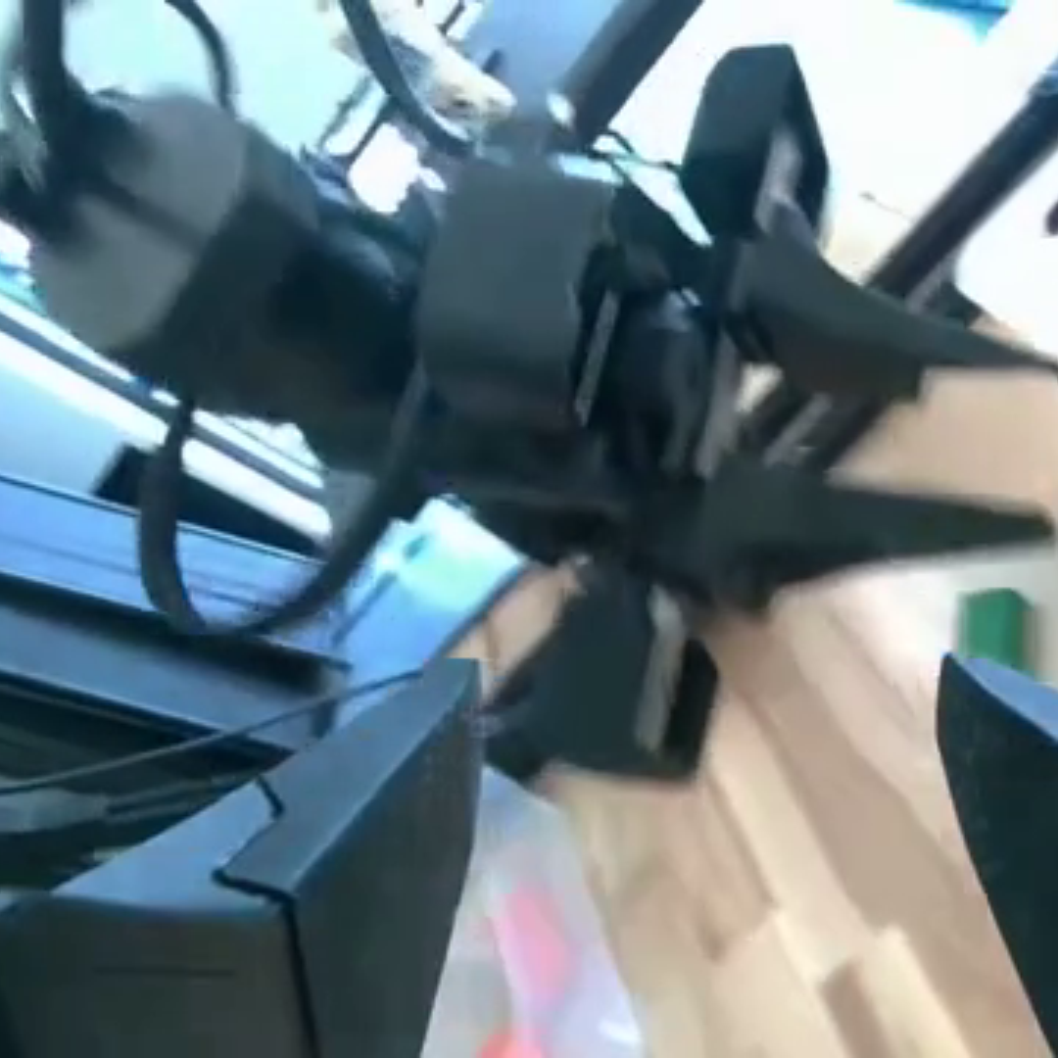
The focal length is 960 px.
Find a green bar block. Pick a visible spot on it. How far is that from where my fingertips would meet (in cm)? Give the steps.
Where the fingertips would meet: at (722, 691), depth ≈ 10.9 cm
Green bar block: at (994, 612), depth ≈ 39.1 cm
Ahead = object depth - fingertip depth = 39.1 - 10.9 = 28.2 cm
Right of the fingertips ≈ 14.0 cm
Down from the fingertips ≈ 1.6 cm
Distance = √(ahead² + right² + down²) = √(28.2² + 14.0² + 1.6²) = 31.5 cm
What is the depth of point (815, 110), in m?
0.267
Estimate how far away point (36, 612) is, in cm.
269.6
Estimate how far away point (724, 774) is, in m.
0.479
